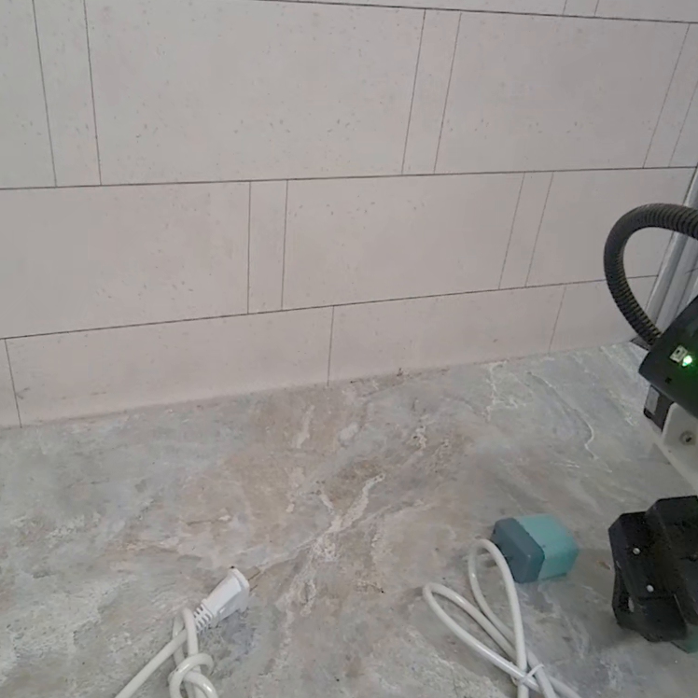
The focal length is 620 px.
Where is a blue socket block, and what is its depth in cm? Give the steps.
Position in the image: (536, 544)
Opposite edges: (502, 553), (573, 539)
Apparent size = sqrt((573 - 502)**2 + (553 - 539)**2) = 72 px
Real size ~ 5.1 cm
Depth = focal length * real size / apparent size = 620 * 5.1 / 72 = 43.9 cm
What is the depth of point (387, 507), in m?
0.511
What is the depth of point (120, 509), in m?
0.495
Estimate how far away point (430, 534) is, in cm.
48.5
